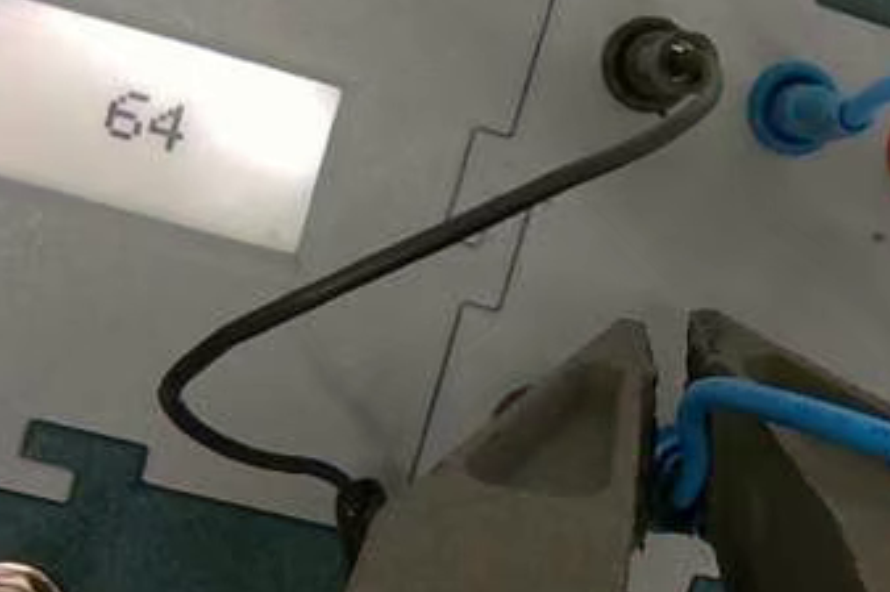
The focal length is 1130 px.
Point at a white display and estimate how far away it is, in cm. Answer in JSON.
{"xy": [111, 114], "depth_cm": 15.7}
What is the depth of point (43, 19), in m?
0.154
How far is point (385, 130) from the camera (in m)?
0.162
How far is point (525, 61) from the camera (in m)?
0.164
